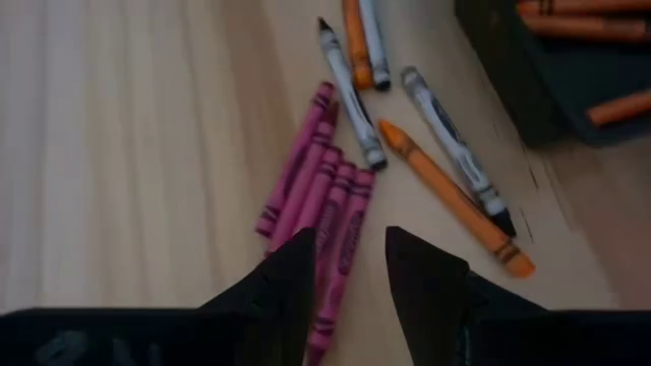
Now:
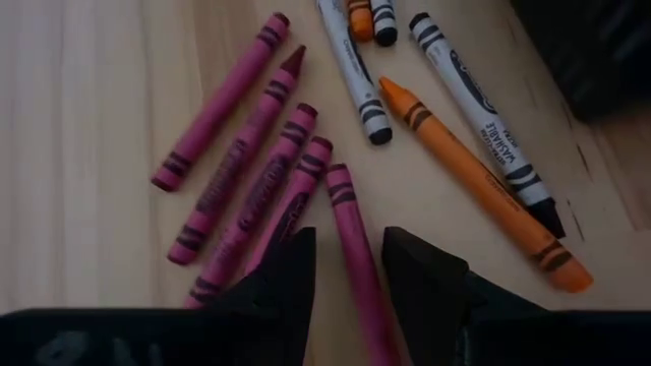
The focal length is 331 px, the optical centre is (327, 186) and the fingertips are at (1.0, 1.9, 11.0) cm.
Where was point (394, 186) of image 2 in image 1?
[390, 201]
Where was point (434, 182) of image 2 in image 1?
[421, 197]
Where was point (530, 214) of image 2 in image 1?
[490, 220]
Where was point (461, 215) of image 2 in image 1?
[441, 221]
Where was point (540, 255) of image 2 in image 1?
[498, 251]
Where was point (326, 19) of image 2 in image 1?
[336, 76]
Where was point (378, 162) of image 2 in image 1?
[379, 183]
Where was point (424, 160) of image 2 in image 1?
[413, 181]
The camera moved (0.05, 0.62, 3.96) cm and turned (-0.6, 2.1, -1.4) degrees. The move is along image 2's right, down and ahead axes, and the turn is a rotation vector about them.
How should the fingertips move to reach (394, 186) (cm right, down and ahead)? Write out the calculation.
Same point in image 1: (390, 201)
Lens distortion: small
Corrected for the turn = (390, 201) rotated by (0.6, -2.1, 1.4) degrees = (377, 199)
Shift in x = 377 - 394 = -17 px
Pixels from centre = 377 - 327 = 50 px
Depth = (focal length · move right - pixels from centre · move ahead) / shift = (331 · 0.05 - 50 · 3.96) / (-17) = (16.55 - 198) / (-17) = -181.45 / (-17) = 10.7 cm
Right of the camera = (x - centre x) · depth / focal length = (394 - 327) · 10.7 / 331 = 2.2 cm
Down from the camera = (y - centre y) · depth / focal length = (186 - 186) · 10.7 / 331 = 0.0 cm
From the fingertips = (right, down, depth) - fingertips = (2.2, 0.0, 10.7) - (1.0, 1.9, 11.0) = (1.2, -1.9, -0.3) cm
Between the fingers? no
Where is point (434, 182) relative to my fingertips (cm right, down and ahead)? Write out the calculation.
Same point in image 1: (421, 197)
Lens distortion: small
Corrected for the turn = (421, 197) rotated by (0.6, -2.1, 1.4) degrees = (408, 196)
Shift in x = 408 - 434 = -26 px
Pixels from centre = 408 - 327 = 81 px
Depth = (focal length · move right - pixels from centre · move ahead) / shift = (331 · 0.05 - 81 · 3.96) / (-26) = (16.55 - 320.76) / (-26) = -304.21 / (-26) = 11.7 cm
Right of the camera = (x - centre x) · depth / focal length = (434 - 327) · 11.7 / 331 = 3.8 cm
Down from the camera = (y - centre y) · depth / focal length = (182 - 186) · 11.7 / 331 = -0.1 cm
From the fingertips = (right, down, depth) - fingertips = (3.8, -0.1, 11.7) - (1.0, 1.9, 11.0) = (2.8, -2.0, 0.7) cm
Between the fingers? maybe
